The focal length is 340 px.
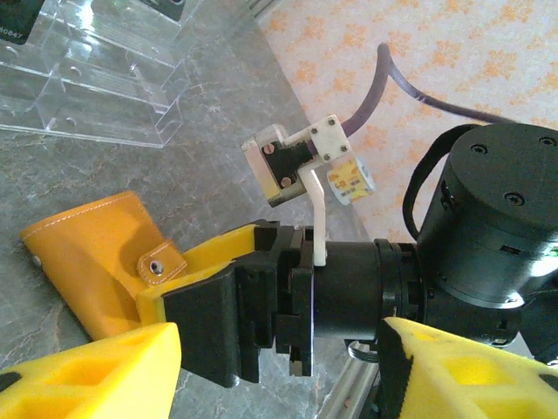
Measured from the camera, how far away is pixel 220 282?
0.154 metres

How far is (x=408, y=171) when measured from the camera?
69.0 cm

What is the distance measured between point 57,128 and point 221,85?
272 mm

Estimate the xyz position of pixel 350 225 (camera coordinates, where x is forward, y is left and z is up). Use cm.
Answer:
(62.4, -13.7, -2.8)

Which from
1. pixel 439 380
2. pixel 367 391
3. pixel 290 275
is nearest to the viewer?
pixel 439 380

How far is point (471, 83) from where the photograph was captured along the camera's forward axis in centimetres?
62.9

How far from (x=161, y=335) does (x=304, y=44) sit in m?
0.804

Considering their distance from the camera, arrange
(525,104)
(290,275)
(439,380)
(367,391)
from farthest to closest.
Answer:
(525,104) → (367,391) → (290,275) → (439,380)

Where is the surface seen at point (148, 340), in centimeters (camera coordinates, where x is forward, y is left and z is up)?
(7.8, 2.9, -3.0)

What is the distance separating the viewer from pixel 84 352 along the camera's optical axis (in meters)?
0.073

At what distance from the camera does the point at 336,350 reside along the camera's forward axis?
380mm

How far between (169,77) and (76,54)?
0.084 metres

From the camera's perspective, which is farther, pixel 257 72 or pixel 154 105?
pixel 257 72

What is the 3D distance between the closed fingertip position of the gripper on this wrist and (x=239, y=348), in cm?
8.1

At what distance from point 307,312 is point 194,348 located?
0.188ft

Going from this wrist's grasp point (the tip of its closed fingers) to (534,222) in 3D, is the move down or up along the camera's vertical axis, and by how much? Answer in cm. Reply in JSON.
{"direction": "up", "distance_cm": 3.1}

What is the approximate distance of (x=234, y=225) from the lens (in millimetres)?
334

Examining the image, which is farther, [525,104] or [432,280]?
[525,104]

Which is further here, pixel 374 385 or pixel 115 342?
pixel 374 385

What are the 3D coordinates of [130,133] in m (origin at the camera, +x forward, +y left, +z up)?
(0.272, 0.115, 0.061)

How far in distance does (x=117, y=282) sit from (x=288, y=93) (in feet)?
1.929

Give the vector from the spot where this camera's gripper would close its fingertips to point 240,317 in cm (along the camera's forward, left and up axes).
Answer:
(6.9, 1.8, -1.6)

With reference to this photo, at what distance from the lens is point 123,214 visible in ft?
0.688

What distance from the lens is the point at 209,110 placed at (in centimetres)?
39.8

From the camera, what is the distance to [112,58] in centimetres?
24.8

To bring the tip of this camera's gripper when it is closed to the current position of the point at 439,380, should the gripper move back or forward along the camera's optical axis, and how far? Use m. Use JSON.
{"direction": "back", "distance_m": 0.032}

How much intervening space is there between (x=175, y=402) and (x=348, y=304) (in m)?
0.120
